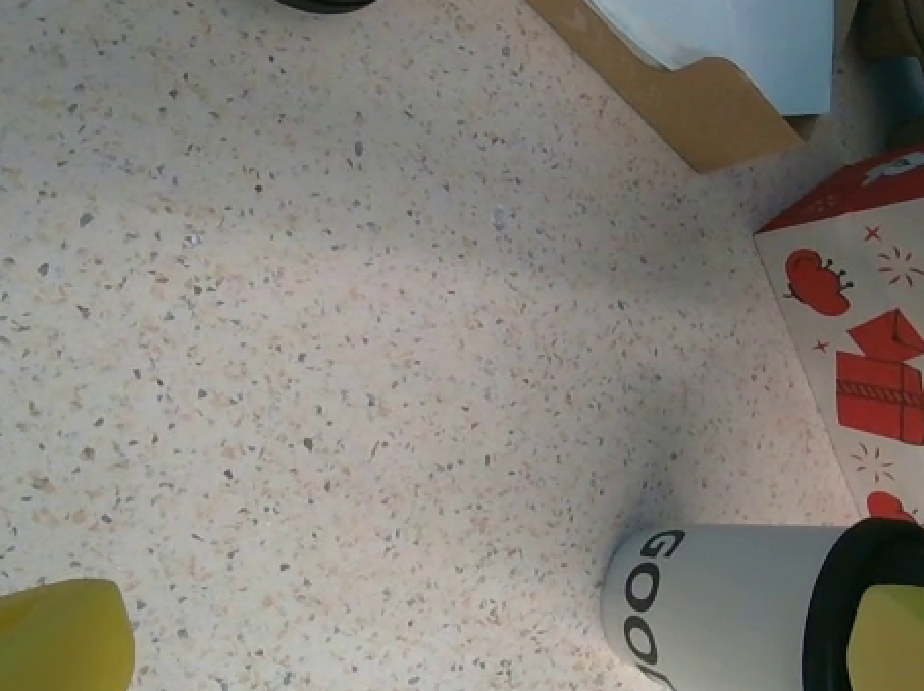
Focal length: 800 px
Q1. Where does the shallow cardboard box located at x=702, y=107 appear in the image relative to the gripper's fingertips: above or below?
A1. above

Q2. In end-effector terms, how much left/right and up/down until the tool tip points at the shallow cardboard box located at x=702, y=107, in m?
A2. 0.092m right, then 0.003m up

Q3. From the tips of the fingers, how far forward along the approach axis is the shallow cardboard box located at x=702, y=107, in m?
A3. 0.287m

